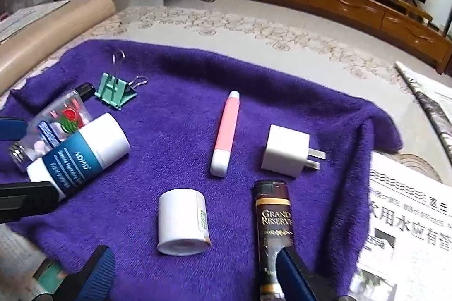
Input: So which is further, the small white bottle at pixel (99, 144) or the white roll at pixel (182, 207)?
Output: It's the small white bottle.
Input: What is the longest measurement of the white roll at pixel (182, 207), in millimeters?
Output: Probably 39 mm.
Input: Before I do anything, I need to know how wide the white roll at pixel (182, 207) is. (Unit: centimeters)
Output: I'd estimate 2.7 cm.
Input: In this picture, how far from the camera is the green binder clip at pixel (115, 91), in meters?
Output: Maybe 0.225 m.
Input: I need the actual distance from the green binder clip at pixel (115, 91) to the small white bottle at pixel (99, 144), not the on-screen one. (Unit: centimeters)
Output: Around 8.7 cm.
